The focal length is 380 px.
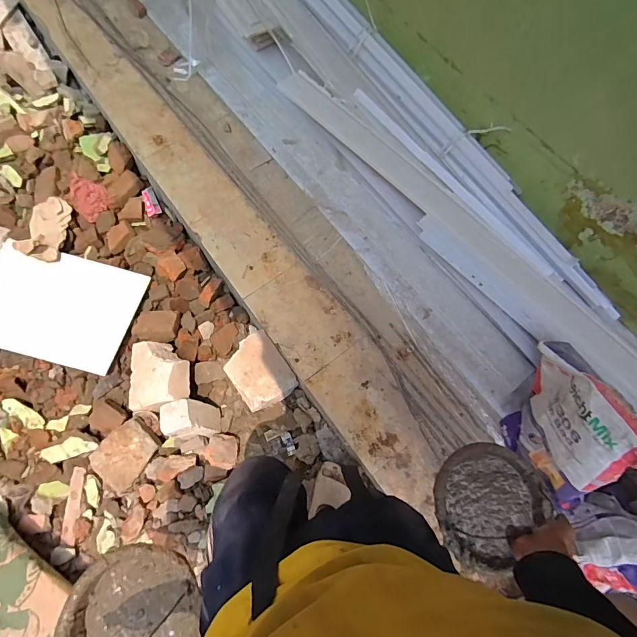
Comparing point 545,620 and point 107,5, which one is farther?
point 107,5

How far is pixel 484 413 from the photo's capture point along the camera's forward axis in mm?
1410

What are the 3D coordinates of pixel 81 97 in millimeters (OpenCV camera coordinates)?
(-1150, -1068, 1834)

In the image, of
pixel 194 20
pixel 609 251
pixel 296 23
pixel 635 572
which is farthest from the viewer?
pixel 194 20

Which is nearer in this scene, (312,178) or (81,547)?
(81,547)

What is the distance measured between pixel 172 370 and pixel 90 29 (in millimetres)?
1833

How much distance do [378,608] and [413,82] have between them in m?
1.514

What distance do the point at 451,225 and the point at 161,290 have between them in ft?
3.723

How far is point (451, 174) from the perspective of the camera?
1.321 metres

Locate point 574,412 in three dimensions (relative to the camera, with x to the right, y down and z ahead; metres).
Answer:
(0.678, 0.249, 1.002)

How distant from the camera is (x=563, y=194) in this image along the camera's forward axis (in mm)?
1195

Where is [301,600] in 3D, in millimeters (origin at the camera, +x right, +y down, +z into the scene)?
(-14, 237, 319)

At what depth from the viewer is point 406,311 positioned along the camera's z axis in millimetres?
1478

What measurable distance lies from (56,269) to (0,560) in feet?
3.271

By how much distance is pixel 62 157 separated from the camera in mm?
1746

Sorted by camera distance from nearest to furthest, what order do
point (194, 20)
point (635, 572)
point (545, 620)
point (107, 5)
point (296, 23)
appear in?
point (545, 620)
point (635, 572)
point (296, 23)
point (194, 20)
point (107, 5)

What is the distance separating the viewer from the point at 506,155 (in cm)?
126.7

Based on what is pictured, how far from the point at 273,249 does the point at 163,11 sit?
56.84 inches

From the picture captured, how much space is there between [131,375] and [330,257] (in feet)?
2.921

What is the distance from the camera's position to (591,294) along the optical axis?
4.143 feet

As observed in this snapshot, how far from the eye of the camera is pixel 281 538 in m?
0.542

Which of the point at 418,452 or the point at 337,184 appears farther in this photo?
the point at 337,184

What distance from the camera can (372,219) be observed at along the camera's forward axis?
5.227ft
